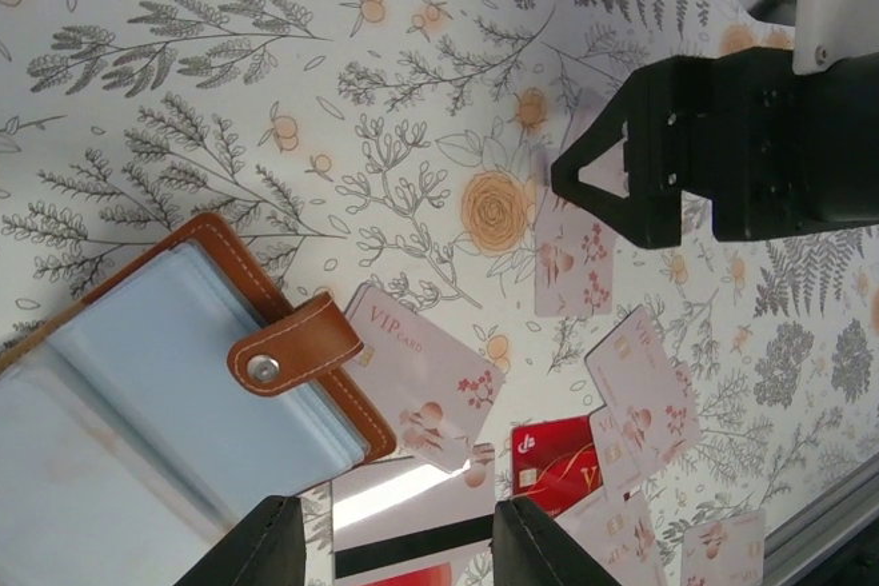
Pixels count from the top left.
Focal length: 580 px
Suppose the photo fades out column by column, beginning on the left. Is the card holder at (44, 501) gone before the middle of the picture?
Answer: yes
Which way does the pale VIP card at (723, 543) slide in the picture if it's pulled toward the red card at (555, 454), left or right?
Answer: left
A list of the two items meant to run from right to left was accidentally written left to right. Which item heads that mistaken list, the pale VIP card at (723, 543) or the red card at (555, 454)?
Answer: the red card
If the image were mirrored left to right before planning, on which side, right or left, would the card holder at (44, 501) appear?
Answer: right
